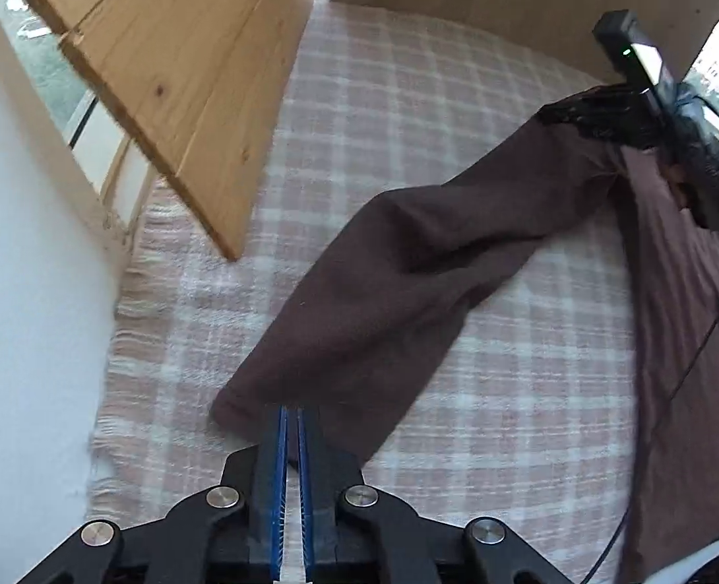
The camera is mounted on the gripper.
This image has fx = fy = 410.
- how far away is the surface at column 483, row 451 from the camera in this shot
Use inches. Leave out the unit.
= 10.0
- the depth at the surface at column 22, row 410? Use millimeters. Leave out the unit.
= 137
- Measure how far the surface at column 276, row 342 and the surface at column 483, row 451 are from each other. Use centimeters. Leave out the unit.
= 15.7
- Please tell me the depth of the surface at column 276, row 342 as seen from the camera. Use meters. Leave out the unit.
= 0.232
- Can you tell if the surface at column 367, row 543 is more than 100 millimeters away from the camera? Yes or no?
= No.
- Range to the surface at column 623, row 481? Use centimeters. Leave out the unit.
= 27.4
